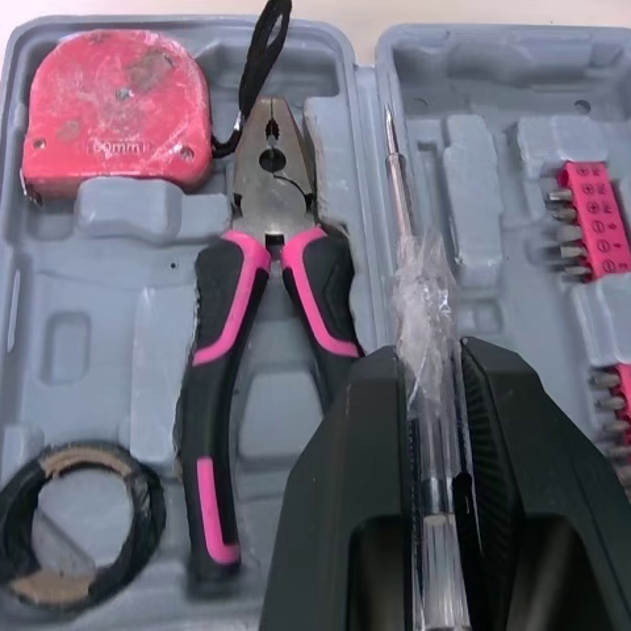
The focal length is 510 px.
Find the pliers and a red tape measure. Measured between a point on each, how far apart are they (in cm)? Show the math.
Pliers: at (268, 250), depth ≈ 17.2 cm
Red tape measure: at (115, 112), depth ≈ 17.4 cm
Gap across the image ≈ 7.2 cm
Depth gap = 17.4 - 17.2 = 0.2 cm
Total distance = √(gap across the image² + depth gap²) = √(7.2² + 0.2²) = 7.2 cm
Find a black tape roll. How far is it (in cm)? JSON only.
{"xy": [71, 526], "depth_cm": 14.5}
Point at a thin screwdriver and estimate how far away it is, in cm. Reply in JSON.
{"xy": [398, 199], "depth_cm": 13.5}
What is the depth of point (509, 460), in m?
0.063
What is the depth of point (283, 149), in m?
0.178
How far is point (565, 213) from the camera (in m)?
0.186
